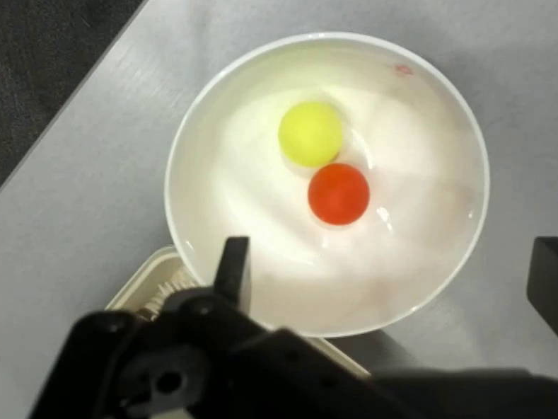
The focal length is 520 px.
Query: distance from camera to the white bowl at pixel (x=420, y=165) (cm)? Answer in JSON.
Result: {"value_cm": 32.2}
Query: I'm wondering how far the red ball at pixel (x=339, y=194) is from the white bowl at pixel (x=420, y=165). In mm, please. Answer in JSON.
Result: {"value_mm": 54}
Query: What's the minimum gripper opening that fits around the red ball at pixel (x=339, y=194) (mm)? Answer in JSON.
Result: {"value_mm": 38}
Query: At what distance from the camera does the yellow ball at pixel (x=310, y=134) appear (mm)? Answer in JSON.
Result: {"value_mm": 305}
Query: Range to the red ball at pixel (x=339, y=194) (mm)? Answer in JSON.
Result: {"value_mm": 317}
